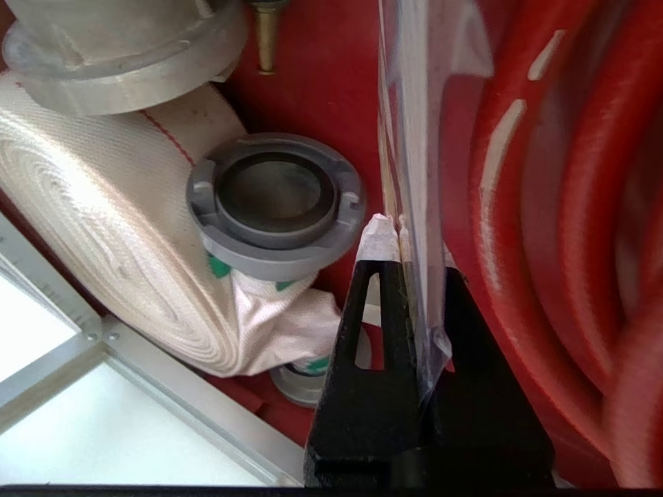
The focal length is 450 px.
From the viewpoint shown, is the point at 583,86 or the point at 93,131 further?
the point at 93,131

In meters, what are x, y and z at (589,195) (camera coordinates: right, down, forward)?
(0.088, -0.018, 0.147)

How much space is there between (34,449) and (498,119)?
1.574 ft

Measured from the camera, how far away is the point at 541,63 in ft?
0.427

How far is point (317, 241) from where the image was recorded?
26.4 centimetres

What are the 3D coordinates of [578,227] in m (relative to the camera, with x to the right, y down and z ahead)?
(0.090, -0.008, 0.158)

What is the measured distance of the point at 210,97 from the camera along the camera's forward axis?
11.70 inches

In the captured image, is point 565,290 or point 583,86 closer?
point 583,86

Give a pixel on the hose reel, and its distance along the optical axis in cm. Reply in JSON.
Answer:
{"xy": [590, 230], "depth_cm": 15.6}

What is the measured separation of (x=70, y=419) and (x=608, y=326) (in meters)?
0.457

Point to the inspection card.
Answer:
[413, 131]

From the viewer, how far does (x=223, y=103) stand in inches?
12.04

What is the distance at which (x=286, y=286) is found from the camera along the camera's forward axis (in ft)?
0.977

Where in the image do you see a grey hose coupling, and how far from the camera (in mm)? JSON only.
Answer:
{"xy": [275, 203], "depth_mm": 288}

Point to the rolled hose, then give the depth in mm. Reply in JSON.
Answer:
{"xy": [79, 228], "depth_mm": 352}

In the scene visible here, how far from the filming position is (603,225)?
0.502ft

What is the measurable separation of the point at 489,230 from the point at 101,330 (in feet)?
1.365

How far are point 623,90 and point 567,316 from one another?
118 mm

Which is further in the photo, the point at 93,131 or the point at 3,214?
the point at 3,214

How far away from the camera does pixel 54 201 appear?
1.097ft

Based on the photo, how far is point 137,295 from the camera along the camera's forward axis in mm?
405
